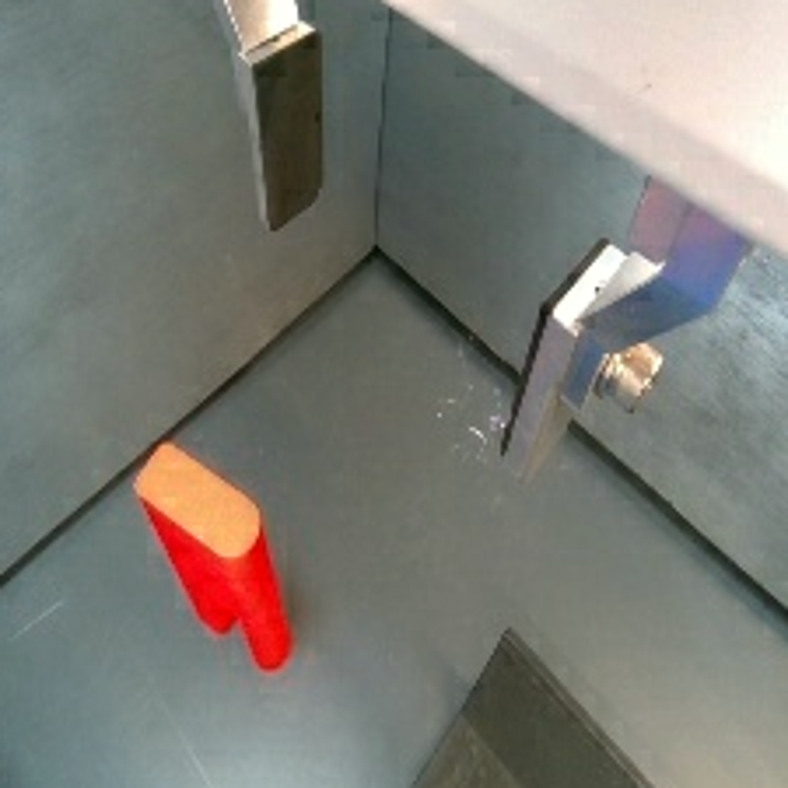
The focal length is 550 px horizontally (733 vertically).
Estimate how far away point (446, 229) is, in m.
0.377
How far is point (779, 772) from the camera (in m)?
0.256
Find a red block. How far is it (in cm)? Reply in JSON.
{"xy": [215, 537], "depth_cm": 20.0}
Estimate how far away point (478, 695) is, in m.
0.256
